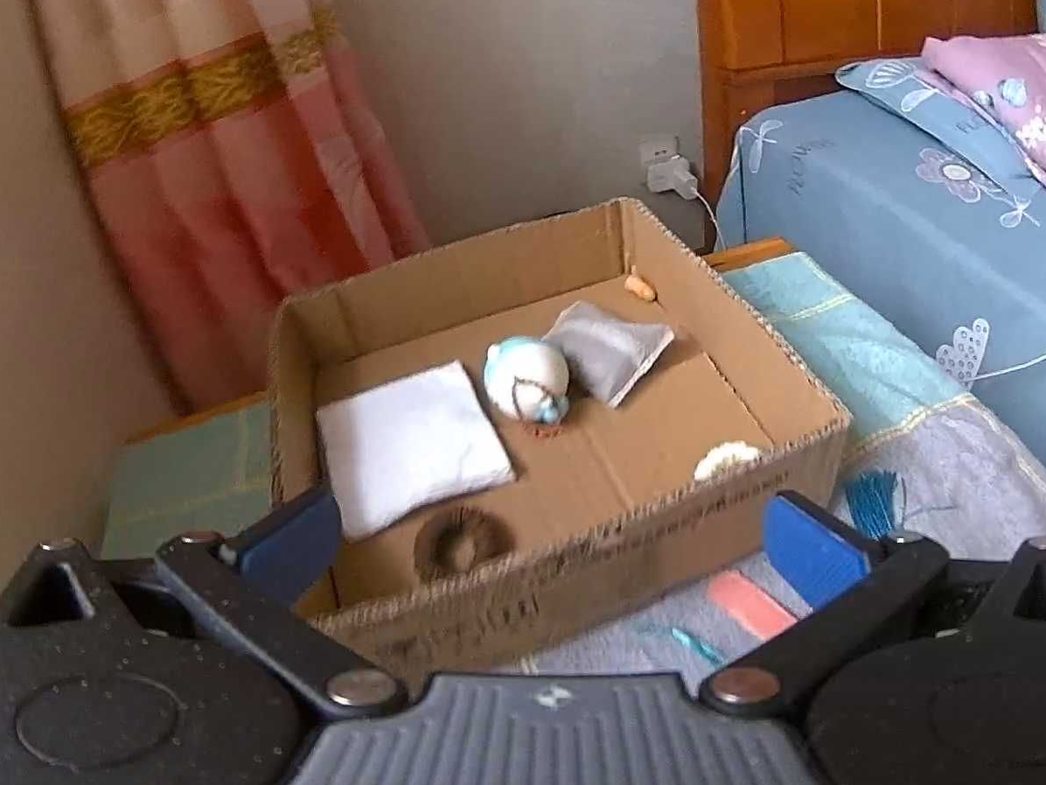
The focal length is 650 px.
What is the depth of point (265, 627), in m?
0.068
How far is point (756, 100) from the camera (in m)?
1.035
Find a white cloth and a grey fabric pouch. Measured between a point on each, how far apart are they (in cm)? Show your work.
White cloth: pixel (412, 442), depth ~ 35.5 cm
Grey fabric pouch: pixel (606, 351), depth ~ 37.8 cm
Difference in the image plane ~ 12.0 cm
Depth difference = 37.8 - 35.5 = 2.3 cm
Distance = sqrt(difference in the image plane**2 + depth difference**2) = sqrt(12.0**2 + 2.3**2) = 12.2 cm
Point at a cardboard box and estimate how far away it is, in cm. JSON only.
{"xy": [592, 481], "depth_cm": 33.3}
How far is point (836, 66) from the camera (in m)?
1.040
